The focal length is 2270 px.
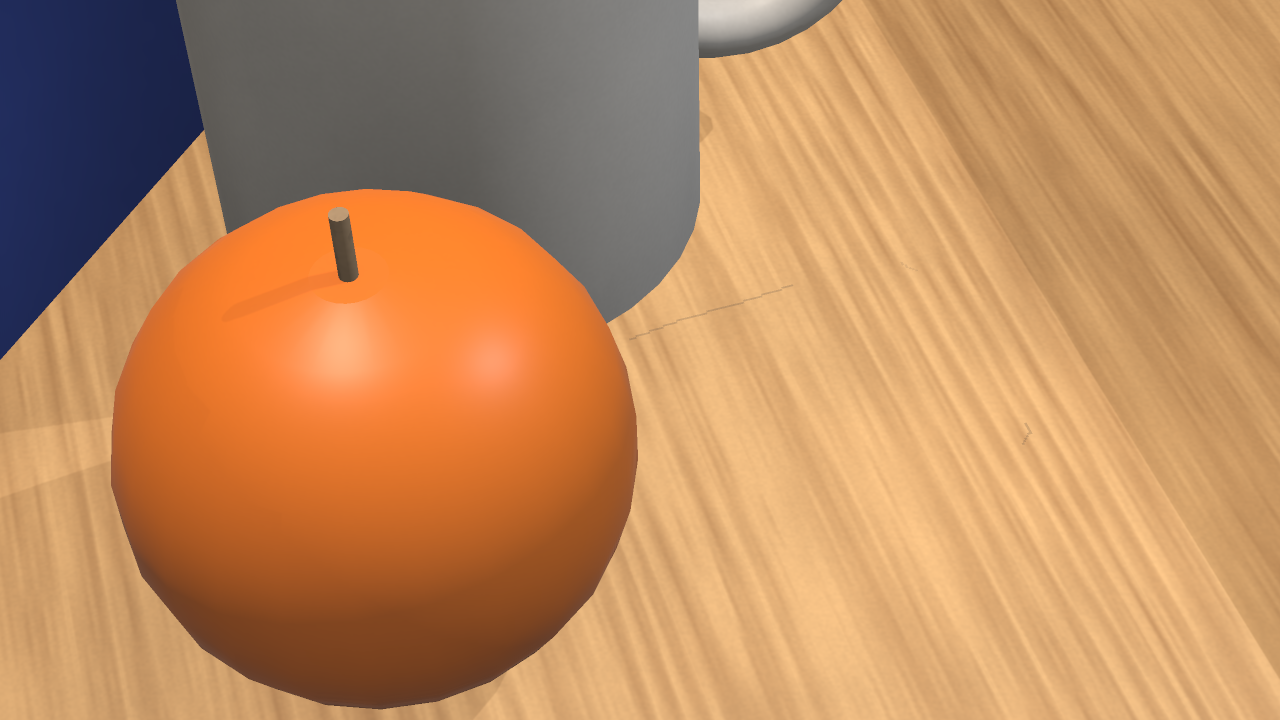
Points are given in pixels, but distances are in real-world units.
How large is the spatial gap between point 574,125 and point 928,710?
0.096 metres

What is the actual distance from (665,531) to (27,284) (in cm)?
11.1

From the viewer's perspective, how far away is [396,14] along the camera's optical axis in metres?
0.304

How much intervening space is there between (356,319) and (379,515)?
0.024 m

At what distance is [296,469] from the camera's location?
26.7 centimetres

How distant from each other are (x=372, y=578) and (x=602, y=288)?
0.095 m

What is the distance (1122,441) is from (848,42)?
10.2 cm

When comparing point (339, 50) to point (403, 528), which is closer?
point (403, 528)

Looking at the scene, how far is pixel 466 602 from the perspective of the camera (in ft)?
0.901

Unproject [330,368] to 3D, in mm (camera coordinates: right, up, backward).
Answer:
(-37, -1, -269)

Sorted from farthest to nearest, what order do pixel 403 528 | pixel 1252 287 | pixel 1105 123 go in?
pixel 1105 123
pixel 1252 287
pixel 403 528

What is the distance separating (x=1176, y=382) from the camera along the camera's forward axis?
34.7 cm

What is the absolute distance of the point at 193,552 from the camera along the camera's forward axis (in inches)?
10.81

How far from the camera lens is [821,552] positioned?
326 mm

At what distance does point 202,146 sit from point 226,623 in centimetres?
13.5

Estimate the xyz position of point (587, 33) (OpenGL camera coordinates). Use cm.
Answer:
(-0.7, 4.6, -31.6)

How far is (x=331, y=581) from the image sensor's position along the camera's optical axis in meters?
0.269

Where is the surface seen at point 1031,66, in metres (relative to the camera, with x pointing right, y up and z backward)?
(0.069, 0.052, -0.400)

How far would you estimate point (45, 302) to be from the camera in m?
0.364

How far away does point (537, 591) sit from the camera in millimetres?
281

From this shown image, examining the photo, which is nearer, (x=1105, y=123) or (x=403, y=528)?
(x=403, y=528)

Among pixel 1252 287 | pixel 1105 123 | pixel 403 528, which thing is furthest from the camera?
pixel 1105 123
